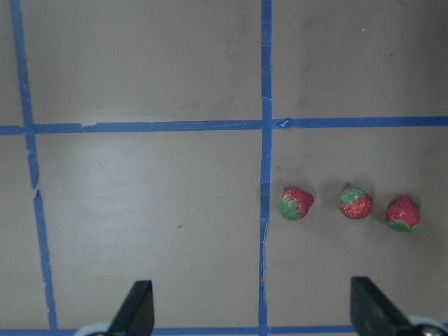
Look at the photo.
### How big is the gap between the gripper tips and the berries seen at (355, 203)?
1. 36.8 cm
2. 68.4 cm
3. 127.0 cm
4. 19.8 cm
4

